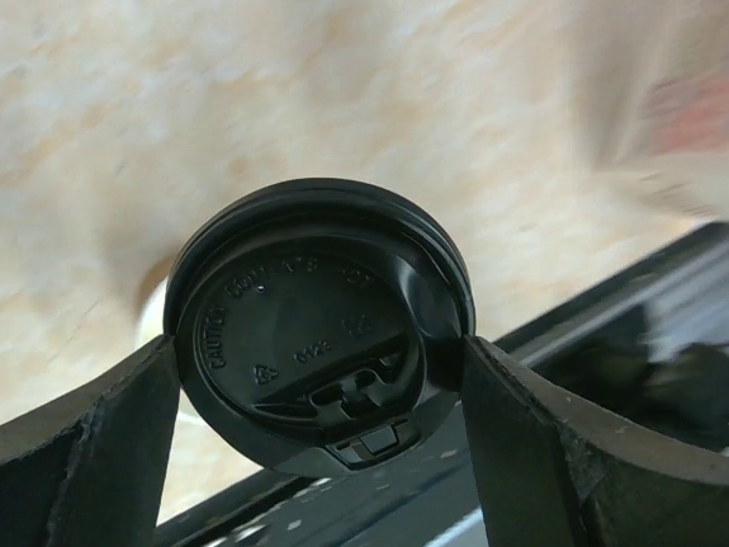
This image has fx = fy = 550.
Between the round black lid at (320, 310) and pixel (341, 131), the one closer to the camera is the round black lid at (320, 310).
The straight-line distance between the round black lid at (320, 310) and pixel (4, 334) is 248 millimeters.
In the depth comparison of pixel (465, 1) and pixel (440, 248), the closer one is pixel (440, 248).
Between pixel (440, 395) and pixel (545, 292), the greater distance from the camera belongs to pixel (545, 292).
From the lens, pixel (4, 334) is about 292 millimeters away.
Measured from the camera, pixel (183, 201) is 332 millimeters away.
